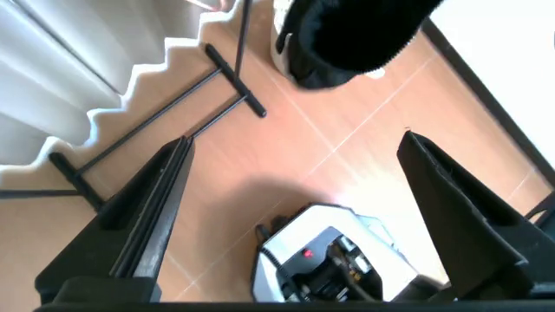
Need the camera-distance difference: the spot at pixel x=463, y=102 minus the spot at pixel x=76, y=173. Measure in millimetres.
~400 mm

What distance separates the spot at pixel x=127, y=132 from the camera? Measure in millimetres.
~1170 mm

which of the spot at pixel x=453, y=21 and the spot at pixel x=153, y=42 does the camera see from farther away
the spot at pixel x=453, y=21

For the spot at pixel x=159, y=20 and the spot at pixel x=232, y=195, whose distance to the camera is larger?
the spot at pixel x=232, y=195

So how far is the spot at pixel x=159, y=20 from the spot at pixel x=463, y=102? Measure in millimetres.
~1522 mm

